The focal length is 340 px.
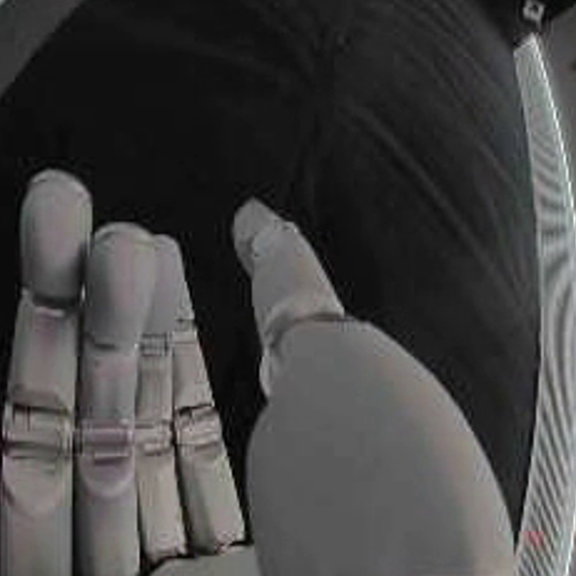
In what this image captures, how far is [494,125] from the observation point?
148.3 cm

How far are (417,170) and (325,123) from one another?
0.36m

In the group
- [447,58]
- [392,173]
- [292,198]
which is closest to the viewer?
[292,198]

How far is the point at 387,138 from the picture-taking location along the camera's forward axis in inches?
38.86

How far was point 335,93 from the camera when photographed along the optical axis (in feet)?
2.98

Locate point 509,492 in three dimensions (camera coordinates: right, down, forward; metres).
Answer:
(0.861, 0.574, 1.015)

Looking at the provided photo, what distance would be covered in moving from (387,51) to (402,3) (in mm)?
385

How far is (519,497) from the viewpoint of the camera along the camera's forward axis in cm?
105.0

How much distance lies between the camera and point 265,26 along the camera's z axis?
2.708 feet

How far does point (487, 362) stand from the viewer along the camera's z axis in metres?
1.05

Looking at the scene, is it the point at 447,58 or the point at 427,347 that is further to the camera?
the point at 447,58

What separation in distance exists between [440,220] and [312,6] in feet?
2.23

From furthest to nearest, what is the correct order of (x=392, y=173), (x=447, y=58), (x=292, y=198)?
(x=447, y=58), (x=392, y=173), (x=292, y=198)

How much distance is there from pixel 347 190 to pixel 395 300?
25.8 cm

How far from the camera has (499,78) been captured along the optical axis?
171.4 centimetres

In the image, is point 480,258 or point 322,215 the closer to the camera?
point 322,215

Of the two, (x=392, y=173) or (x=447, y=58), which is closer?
(x=392, y=173)

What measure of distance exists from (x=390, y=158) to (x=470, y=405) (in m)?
0.66

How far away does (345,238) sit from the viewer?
81.5 cm

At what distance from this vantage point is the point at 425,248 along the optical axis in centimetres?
97.6

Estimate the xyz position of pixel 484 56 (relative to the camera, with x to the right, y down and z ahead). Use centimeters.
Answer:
(116.7, -111.6, 166.3)

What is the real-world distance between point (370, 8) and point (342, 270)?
0.91 metres

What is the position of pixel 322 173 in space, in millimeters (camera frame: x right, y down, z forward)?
(88, -228, 820)
